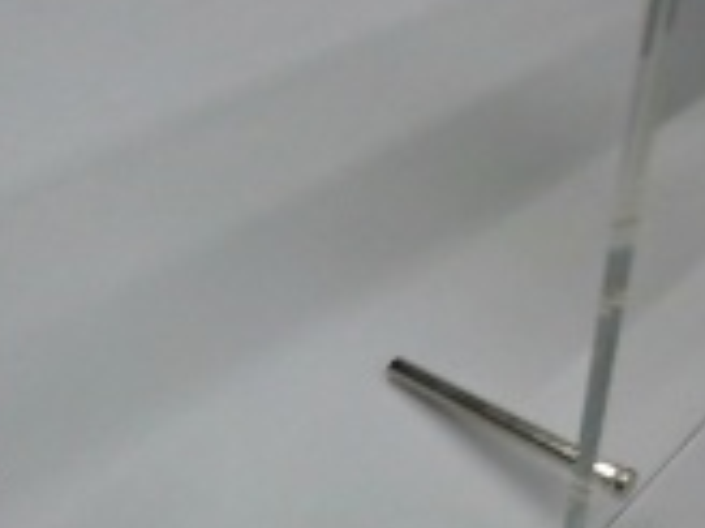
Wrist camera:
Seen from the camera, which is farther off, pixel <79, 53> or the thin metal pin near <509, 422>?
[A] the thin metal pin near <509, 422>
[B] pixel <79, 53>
[B] pixel <79, 53>
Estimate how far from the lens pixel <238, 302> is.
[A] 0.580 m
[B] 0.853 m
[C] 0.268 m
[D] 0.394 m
[C] 0.268 m
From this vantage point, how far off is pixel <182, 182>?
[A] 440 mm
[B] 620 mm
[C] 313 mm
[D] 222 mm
[C] 313 mm
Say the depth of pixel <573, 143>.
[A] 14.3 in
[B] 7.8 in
[A] 14.3 in
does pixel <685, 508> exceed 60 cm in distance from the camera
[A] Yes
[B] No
[B] No
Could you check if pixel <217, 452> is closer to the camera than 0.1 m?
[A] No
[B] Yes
[A] No
